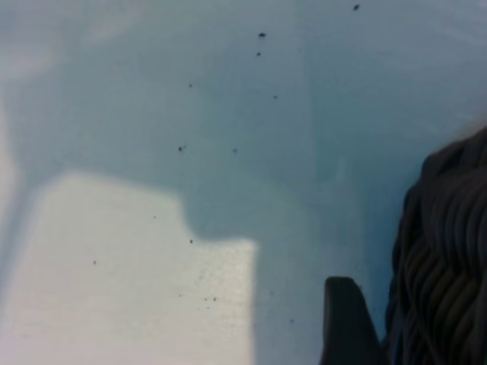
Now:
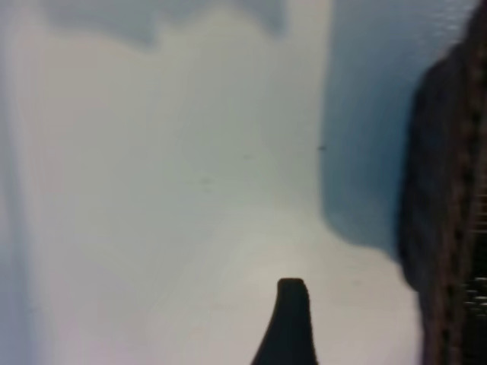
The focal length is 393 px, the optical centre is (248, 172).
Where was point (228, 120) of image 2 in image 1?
out of view
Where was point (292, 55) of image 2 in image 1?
out of view
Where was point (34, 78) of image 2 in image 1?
out of view
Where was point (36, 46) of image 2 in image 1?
out of view
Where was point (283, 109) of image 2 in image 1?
out of view
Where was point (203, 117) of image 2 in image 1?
out of view
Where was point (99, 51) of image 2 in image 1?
out of view
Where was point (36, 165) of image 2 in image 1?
out of view
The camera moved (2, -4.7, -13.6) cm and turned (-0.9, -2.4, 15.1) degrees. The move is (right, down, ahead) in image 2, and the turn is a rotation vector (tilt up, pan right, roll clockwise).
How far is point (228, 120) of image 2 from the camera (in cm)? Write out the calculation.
In image 1: out of view, so can't triangulate
Depth by eye ≈ 18.9 cm
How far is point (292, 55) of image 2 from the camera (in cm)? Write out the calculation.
In image 1: out of view, so can't triangulate
Depth by eye ≈ 18.6 cm
